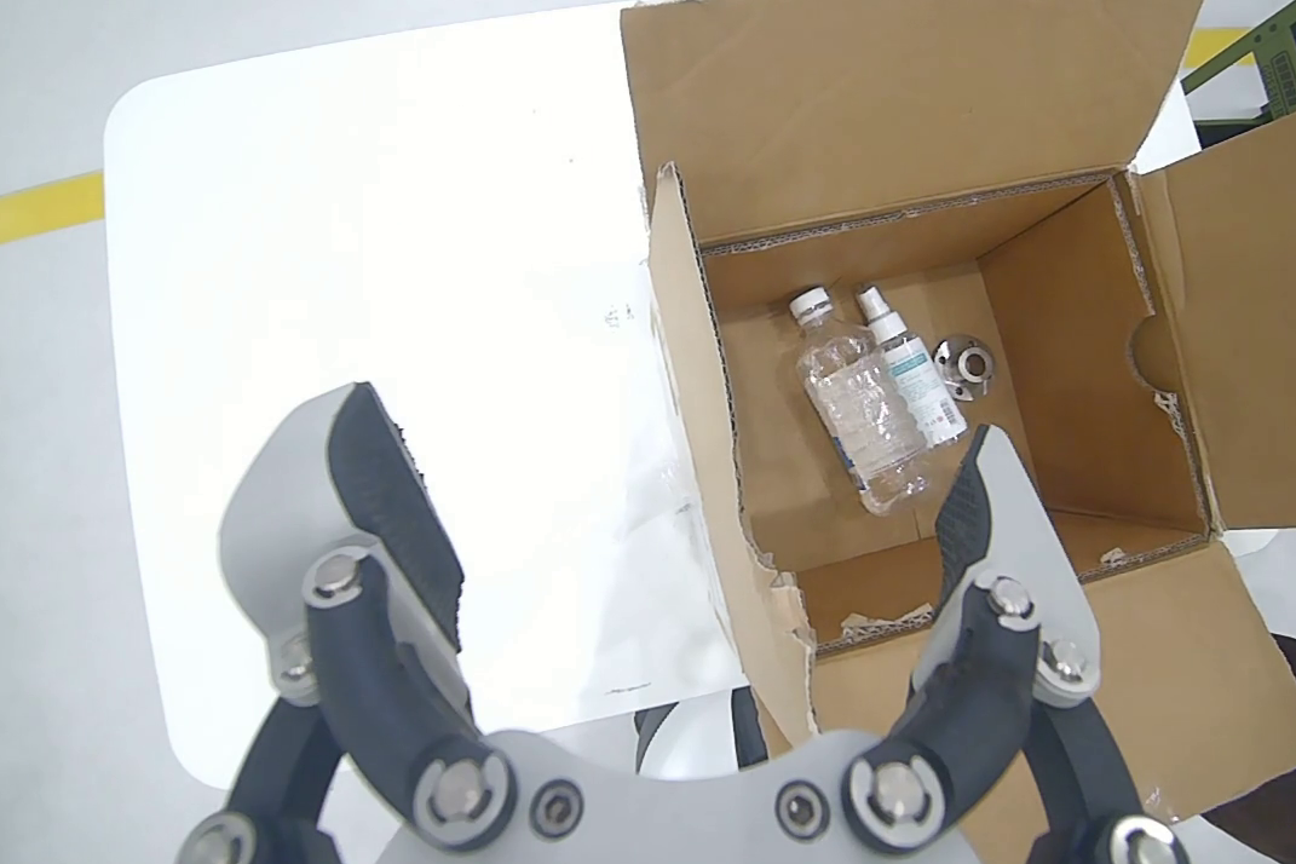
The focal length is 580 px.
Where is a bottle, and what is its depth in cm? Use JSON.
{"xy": [863, 419], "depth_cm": 44.6}
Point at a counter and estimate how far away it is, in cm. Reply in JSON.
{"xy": [357, 240], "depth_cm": 47.1}
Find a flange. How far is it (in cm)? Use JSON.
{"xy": [966, 361], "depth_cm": 48.3}
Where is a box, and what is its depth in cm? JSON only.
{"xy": [902, 119], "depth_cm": 29.5}
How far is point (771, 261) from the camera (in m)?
0.371
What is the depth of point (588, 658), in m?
0.457
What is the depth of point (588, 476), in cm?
47.0
